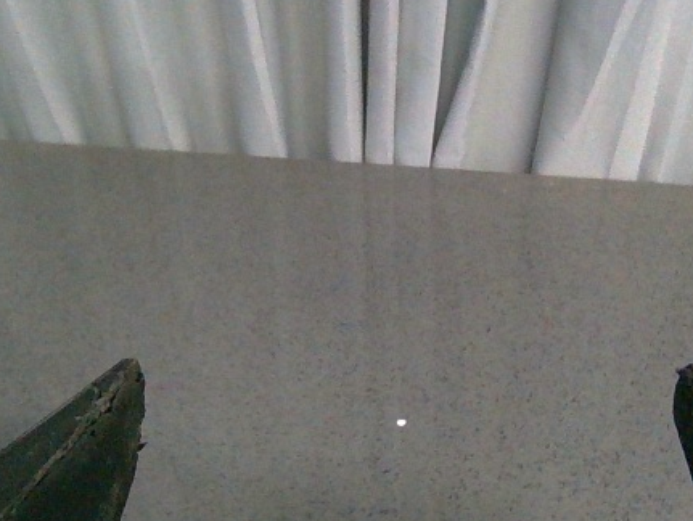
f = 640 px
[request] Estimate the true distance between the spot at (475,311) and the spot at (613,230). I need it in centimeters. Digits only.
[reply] 17.2
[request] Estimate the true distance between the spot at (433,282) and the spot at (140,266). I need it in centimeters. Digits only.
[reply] 24.8
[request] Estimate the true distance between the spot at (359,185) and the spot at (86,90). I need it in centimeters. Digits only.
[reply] 35.7
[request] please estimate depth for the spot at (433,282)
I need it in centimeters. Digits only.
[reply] 51.3
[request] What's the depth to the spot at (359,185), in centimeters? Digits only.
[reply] 65.4
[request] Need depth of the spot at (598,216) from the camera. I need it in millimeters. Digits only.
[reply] 580
